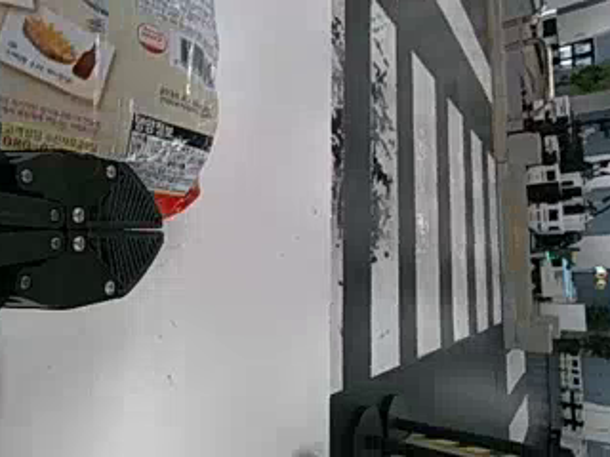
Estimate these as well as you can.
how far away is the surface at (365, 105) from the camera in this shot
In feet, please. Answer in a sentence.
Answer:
The distance from the camera to the surface at (365, 105) is 7.8 feet.
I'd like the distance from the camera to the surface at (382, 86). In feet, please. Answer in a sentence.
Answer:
In camera coordinates, the surface at (382, 86) has a depth of 8.5 feet.
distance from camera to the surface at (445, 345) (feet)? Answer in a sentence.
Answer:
Judging by eye, the surface at (445, 345) is 11.2 feet from the camera.
